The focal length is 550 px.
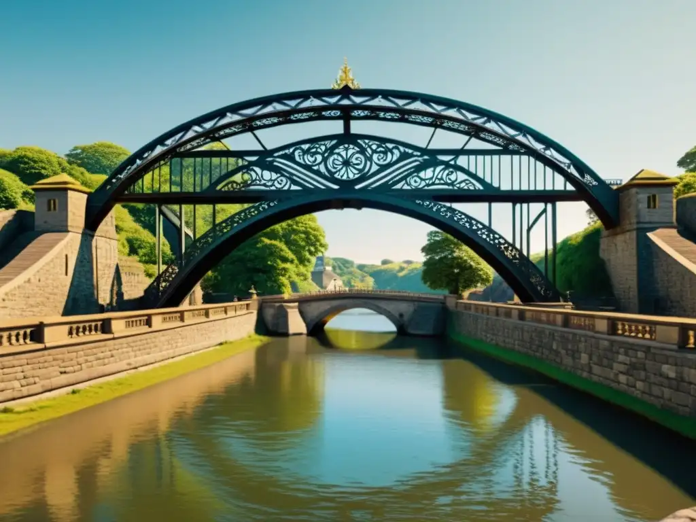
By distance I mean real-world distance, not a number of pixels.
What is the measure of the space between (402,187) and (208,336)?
15.4 meters

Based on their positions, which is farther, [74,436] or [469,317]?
[469,317]

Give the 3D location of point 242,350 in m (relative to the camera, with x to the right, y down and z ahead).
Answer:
(-6.88, 5.82, 35.53)

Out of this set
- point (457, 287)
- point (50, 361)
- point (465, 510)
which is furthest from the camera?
point (457, 287)

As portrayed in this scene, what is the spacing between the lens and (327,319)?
191ft

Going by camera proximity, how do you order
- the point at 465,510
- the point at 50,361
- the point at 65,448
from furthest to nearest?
the point at 50,361
the point at 65,448
the point at 465,510

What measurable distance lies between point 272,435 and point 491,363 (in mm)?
17313

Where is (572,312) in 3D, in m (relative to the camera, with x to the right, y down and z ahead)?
(9.03, 2.09, 21.92)

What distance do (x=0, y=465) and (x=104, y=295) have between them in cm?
2432

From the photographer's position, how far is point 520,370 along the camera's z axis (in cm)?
2589

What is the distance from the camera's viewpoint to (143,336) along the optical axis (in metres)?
23.2

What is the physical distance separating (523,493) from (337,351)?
28.5 m

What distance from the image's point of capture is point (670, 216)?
103 feet

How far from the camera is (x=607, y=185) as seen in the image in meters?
33.5

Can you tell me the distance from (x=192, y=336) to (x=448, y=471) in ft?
67.8

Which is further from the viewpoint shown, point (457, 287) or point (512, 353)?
point (457, 287)

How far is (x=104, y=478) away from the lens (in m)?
11.2

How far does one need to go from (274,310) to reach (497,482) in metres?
37.8

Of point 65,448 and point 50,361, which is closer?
point 65,448

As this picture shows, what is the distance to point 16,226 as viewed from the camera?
1227 inches

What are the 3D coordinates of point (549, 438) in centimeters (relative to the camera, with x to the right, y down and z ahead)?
(530, 467, 1434)

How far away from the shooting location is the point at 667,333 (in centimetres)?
1454

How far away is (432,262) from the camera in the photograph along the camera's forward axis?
55812 mm
